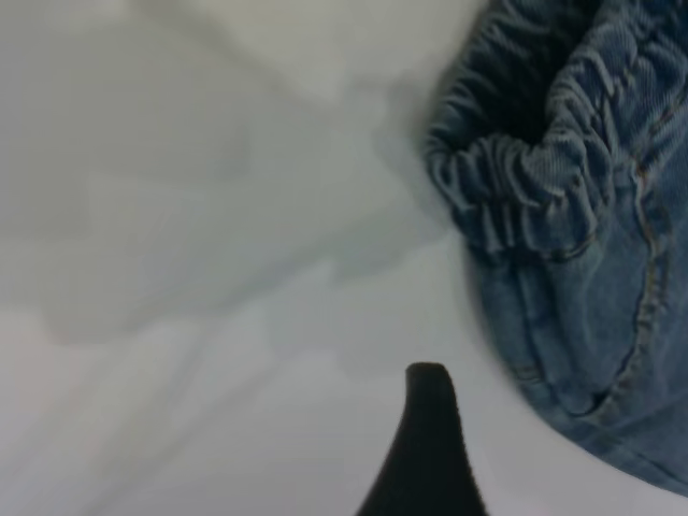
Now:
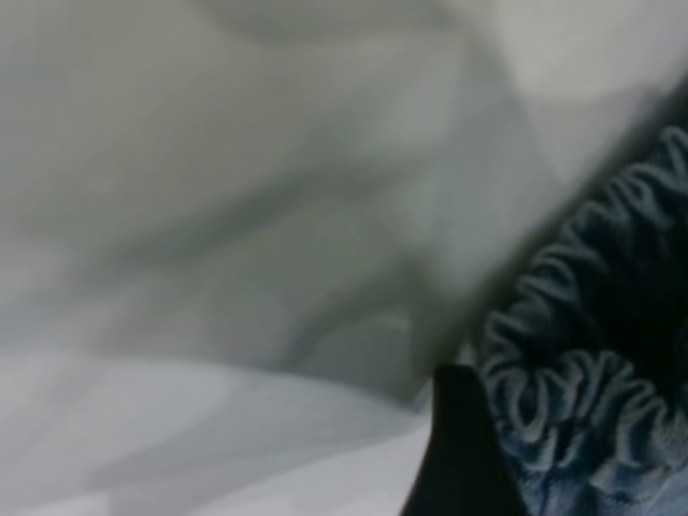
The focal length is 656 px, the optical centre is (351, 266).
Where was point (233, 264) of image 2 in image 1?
[251, 87]
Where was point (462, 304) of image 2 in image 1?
[409, 131]
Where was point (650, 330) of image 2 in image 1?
[535, 127]
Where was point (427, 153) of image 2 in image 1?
[348, 17]
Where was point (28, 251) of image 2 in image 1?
[149, 69]
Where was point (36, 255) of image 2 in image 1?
[153, 72]
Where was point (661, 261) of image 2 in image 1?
[527, 77]
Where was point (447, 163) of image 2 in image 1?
[364, 24]
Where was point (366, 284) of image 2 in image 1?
[335, 108]
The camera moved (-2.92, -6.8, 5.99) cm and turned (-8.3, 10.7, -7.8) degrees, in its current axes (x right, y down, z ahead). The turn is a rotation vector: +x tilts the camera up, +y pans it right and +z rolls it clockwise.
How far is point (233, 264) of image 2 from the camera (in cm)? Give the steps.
In image 1: (251, 87)
Lens distortion: small
Without the rotation = (251, 87) rotated by (8.3, -10.7, 7.8) degrees = (147, -53)
Disparity in y = -53 − 264 = -317 px
Pixels from centre = -53 − 266 = -319 px
Depth = (focal length × move down − pixels from centre × move ahead) / disparity = (656 × (-6.8) − (-319) × 5.99) / (-317) = (-4460.8 − (-1910.81)) / (-317) = -2549.99 / (-317) = 8.0 cm
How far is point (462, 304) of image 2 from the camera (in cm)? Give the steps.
In image 1: (409, 131)
Lens distortion: small
Without the rotation = (409, 131) rotated by (8.3, -10.7, 7.8) degrees = (311, 30)
Disparity in y = 30 − 304 = -274 px
Pixels from centre = 30 − 266 = -236 px
Depth = (focal length × move down − pixels from centre × move ahead) / disparity = (656 × (-6.8) − (-236) × 5.99) / (-274) = (-4460.8 − (-1413.64)) / (-274) = -3047.16 / (-274) = 11.1 cm
